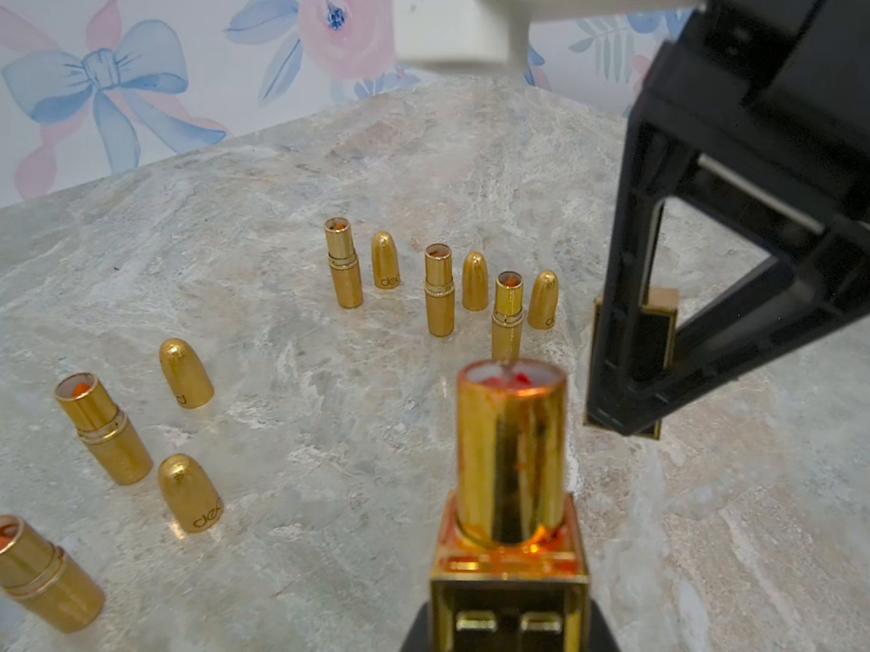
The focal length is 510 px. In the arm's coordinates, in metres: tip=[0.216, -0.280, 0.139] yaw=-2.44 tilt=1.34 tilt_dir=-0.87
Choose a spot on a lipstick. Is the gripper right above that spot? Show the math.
Lipstick: pixel (511, 498)
Where the gripper would land: (510, 616)
Offset right in the picture: about -0.001 m
Offset up in the picture: about 0.001 m
Picture right, in the arm's axes = (cos(yaw), sin(yaw)) = (cos(-2.44), sin(-2.44)) = (-0.764, -0.645)
Picture up, in the arm's axes = (-sin(yaw), cos(yaw)) = (0.645, -0.764)
Move = offset right * picture right + offset up * picture up = -0.001 * (-0.764, -0.645) + 0.001 * (0.645, -0.764) = (0.001, 0.000) m
Goal = tip + move = (0.216, -0.280) + (0.001, 0.000) = (0.217, -0.280) m
Distance to move = sqrt(0.001^2 + 0.000^2) = 0.001 m
Lined up (within 0.02 m)? 0.001 < 0.02, so yes
